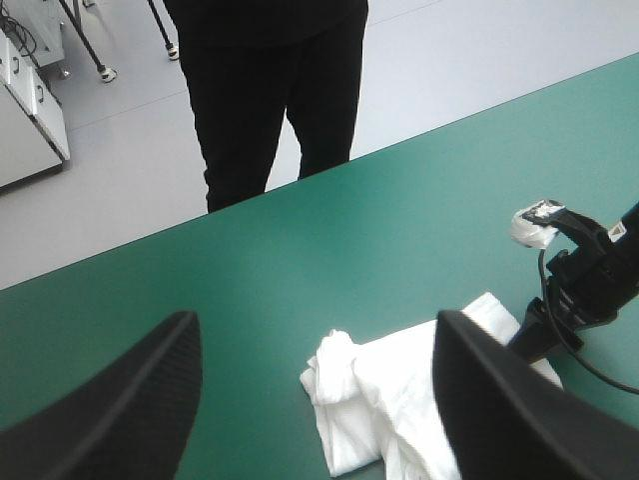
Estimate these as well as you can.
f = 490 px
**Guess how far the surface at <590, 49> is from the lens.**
207.8 cm, roughly.

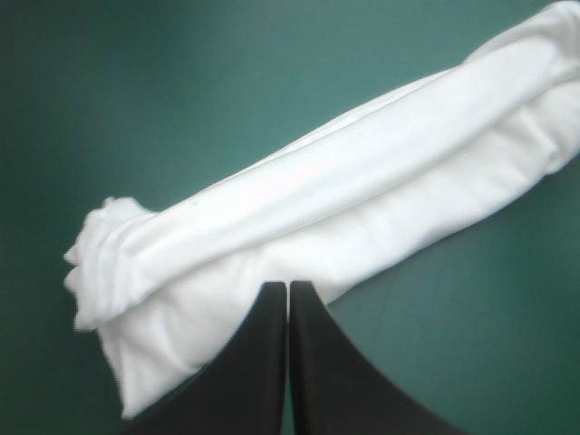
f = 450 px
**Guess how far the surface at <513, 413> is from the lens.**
29.6 cm, roughly.

